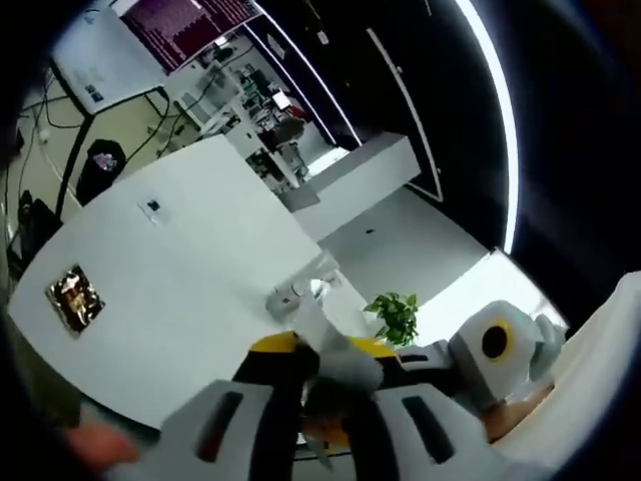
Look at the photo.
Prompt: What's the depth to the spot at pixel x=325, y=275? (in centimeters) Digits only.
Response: 48.3

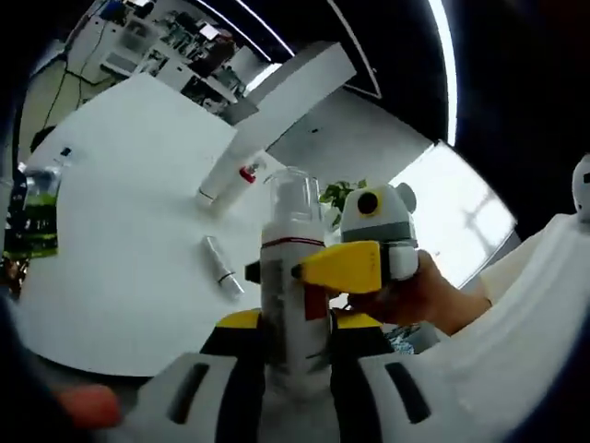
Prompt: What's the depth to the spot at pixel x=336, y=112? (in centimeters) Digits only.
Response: 328.9

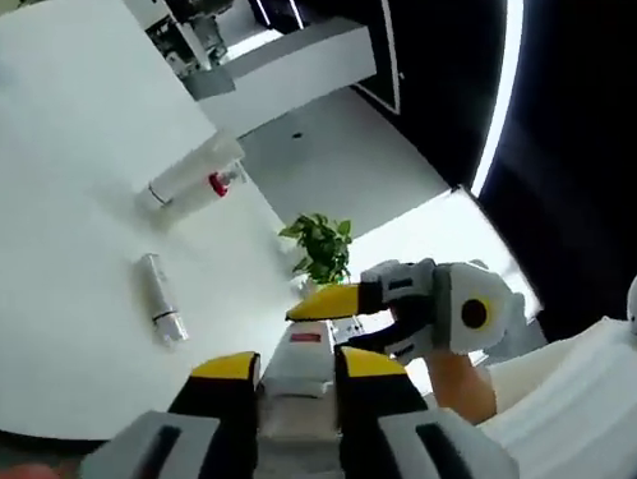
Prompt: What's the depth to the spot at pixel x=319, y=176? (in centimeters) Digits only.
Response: 321.1

